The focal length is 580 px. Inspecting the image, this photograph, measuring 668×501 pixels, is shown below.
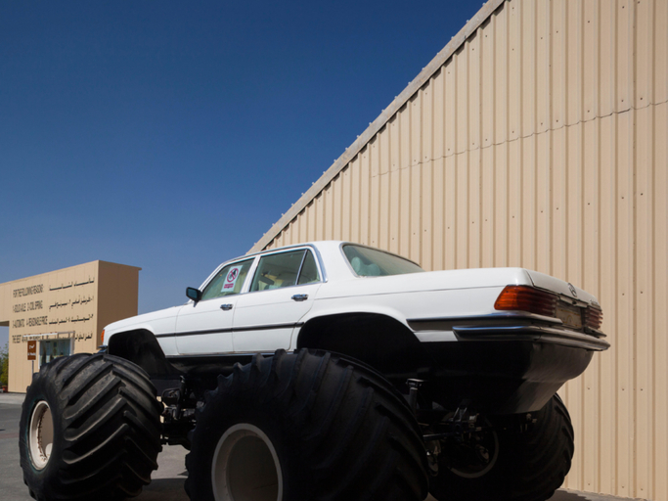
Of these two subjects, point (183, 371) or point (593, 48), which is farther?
point (593, 48)

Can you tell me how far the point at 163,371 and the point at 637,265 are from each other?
516 centimetres

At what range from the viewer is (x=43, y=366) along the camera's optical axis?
5.61 metres

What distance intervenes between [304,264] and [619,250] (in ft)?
12.5

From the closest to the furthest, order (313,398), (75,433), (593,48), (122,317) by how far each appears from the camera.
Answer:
1. (313,398)
2. (75,433)
3. (593,48)
4. (122,317)

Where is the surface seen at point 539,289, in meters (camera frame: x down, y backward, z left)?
(0.23, -3.39, -1.20)

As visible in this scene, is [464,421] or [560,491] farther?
[560,491]

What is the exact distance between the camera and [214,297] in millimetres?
5360

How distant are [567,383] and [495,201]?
2386 mm

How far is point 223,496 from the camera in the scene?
3645mm

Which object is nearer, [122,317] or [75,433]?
[75,433]

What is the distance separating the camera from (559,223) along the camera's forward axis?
271 inches

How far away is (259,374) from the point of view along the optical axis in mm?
3548

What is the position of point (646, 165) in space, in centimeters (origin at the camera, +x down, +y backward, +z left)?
(-93, -635, -343)

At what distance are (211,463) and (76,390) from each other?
5.80ft

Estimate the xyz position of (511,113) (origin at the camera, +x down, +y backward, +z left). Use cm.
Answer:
(-178, -753, -230)

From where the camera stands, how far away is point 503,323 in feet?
10.8

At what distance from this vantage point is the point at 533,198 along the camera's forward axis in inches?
281

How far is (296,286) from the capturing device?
443 centimetres

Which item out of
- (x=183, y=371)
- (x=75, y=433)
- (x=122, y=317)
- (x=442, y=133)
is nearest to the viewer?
(x=75, y=433)

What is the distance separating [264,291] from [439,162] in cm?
432

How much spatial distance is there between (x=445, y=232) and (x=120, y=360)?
456 cm

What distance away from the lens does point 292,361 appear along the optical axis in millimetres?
3452
